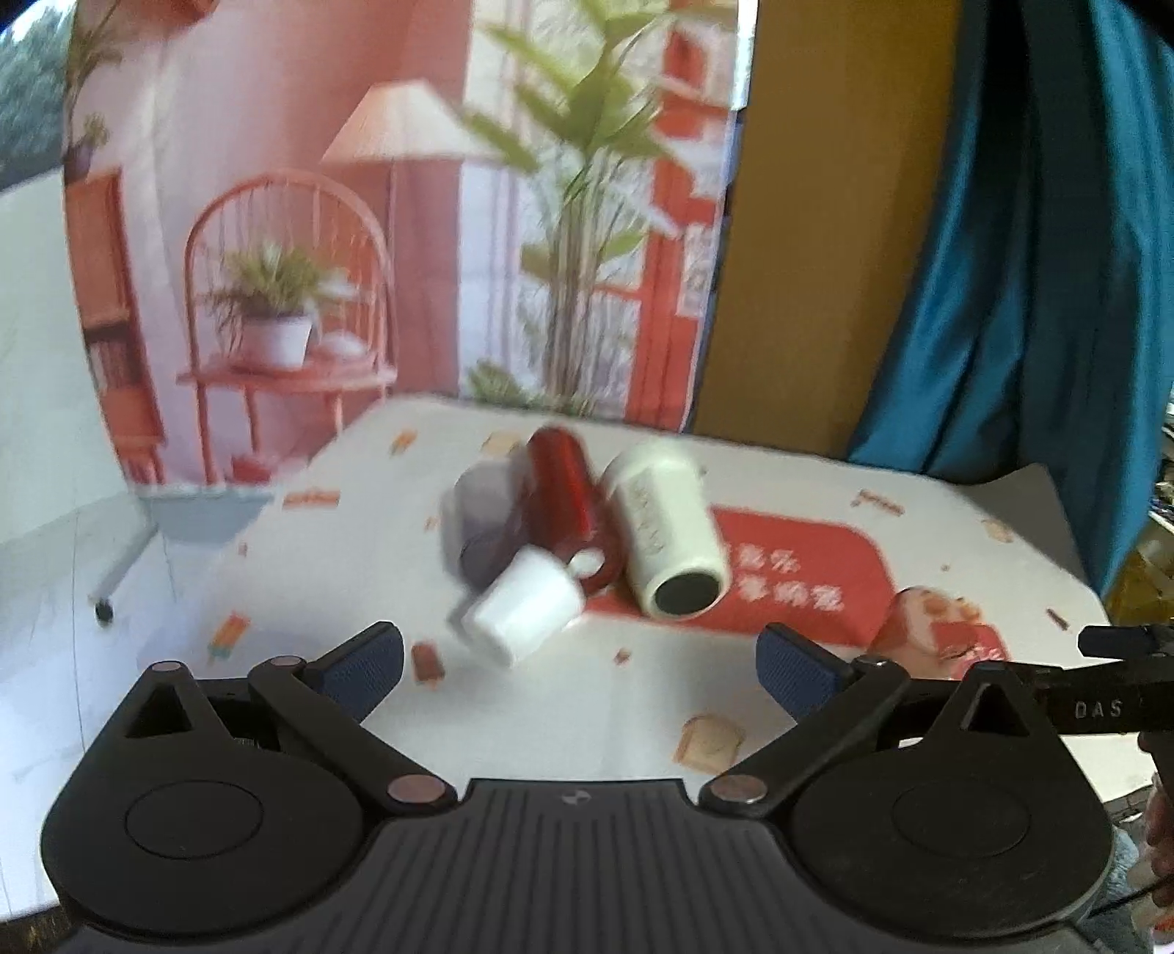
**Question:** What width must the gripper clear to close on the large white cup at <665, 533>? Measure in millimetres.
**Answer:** Approximately 74 millimetres

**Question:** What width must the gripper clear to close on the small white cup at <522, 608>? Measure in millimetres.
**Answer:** Approximately 55 millimetres

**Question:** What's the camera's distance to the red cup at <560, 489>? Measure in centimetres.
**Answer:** Approximately 47.0 centimetres

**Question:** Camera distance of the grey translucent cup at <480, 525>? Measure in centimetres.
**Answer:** Approximately 41.4 centimetres

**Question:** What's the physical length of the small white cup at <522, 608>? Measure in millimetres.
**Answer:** Approximately 87 millimetres

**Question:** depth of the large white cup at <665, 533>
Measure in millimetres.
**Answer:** Approximately 403 millimetres

